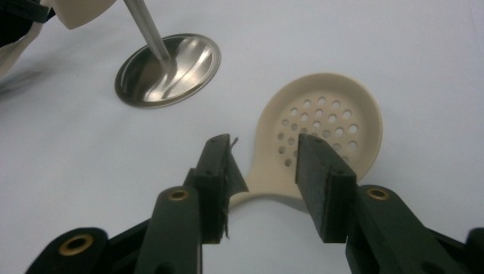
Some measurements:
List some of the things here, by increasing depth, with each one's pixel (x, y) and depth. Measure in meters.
- beige slotted spoon: [336, 109]; 0.195 m
- metal ladle: [169, 70]; 0.316 m

